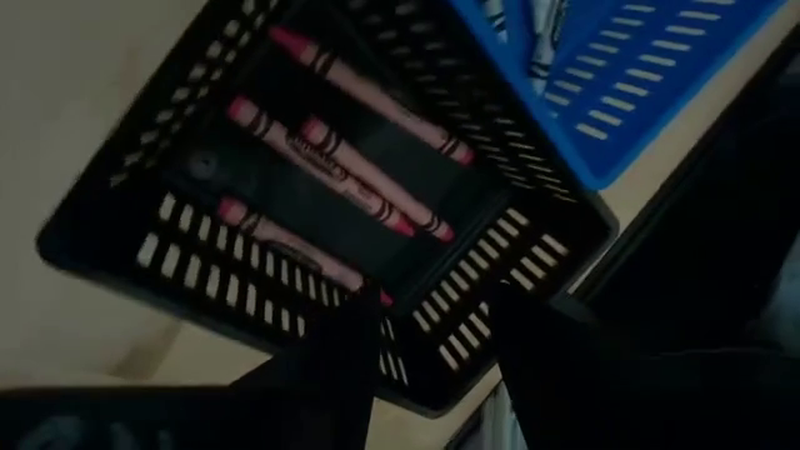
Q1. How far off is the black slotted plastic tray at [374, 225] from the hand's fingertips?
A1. 7.7 cm

